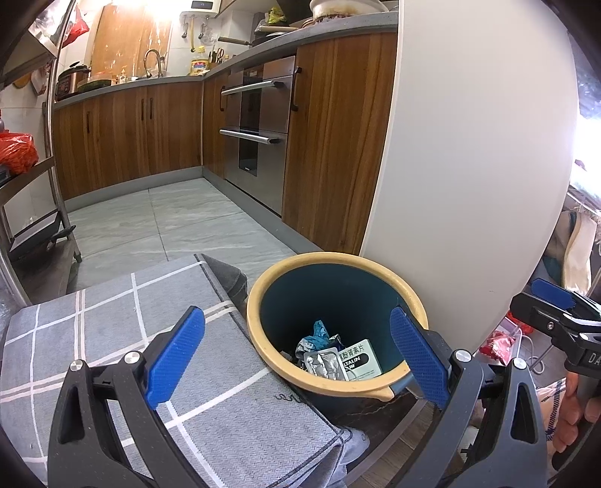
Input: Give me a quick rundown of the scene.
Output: A gripper with padded jaws is held over an open bin with some litter inside. A checked fabric lies to the left of it, and a kitchen with wooden cabinets and a tiled floor is behind. A pale panel stands on the right, with a hand and part of another gripper at the right edge.
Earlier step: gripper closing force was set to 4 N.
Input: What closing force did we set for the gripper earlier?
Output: The gripper closing force was set to 4 N.
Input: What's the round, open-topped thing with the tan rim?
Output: A trash bin
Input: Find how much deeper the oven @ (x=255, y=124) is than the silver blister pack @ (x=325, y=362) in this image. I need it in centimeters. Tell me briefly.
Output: About 49.2 cm.
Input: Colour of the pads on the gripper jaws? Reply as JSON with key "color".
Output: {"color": "blue"}
